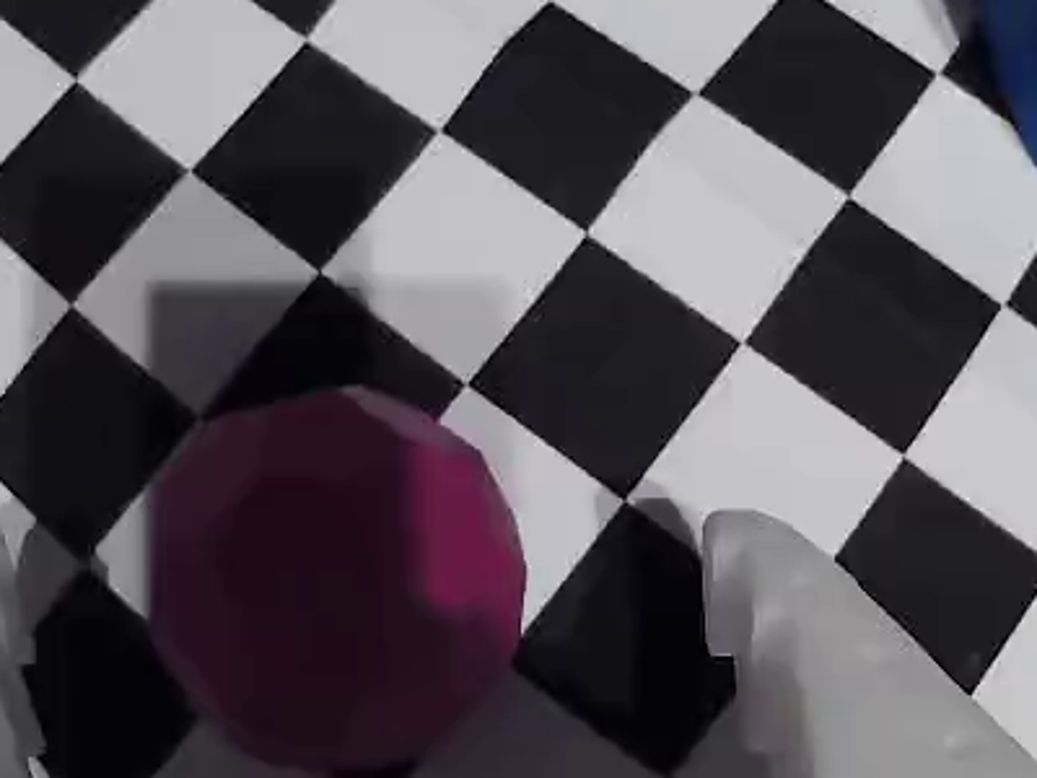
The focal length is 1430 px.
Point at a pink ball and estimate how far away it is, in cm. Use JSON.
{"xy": [338, 569], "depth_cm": 11.0}
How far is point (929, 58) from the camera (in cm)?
15.7
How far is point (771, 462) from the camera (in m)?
0.142
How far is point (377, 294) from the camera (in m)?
0.149
